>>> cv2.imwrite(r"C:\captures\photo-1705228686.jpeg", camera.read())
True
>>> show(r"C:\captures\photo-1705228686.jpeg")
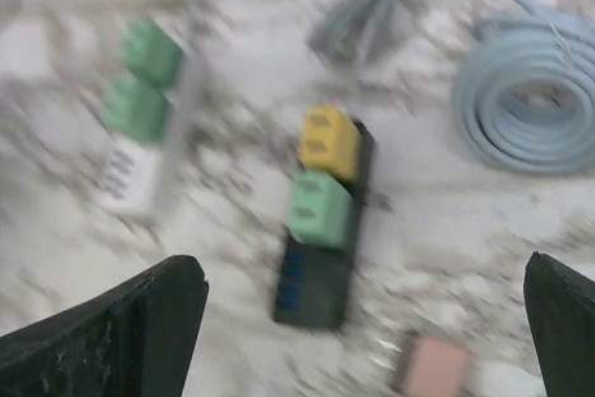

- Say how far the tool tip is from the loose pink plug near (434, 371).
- 22.4 centimeters
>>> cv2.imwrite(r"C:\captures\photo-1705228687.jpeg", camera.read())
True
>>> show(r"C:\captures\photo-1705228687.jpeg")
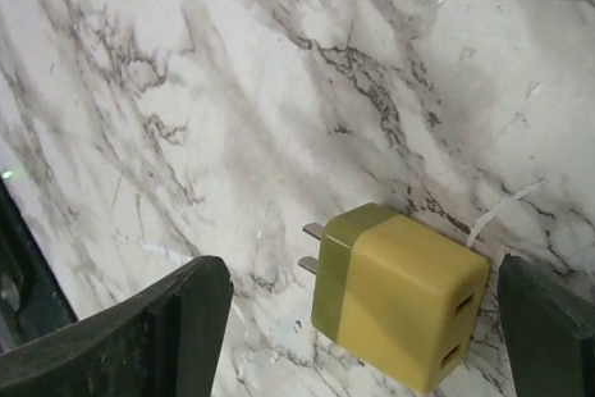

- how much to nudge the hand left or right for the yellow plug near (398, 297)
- Right: 1.0 centimeters
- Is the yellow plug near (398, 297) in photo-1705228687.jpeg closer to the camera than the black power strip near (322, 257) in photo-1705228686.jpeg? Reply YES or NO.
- YES
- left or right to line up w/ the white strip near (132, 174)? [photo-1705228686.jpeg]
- Left
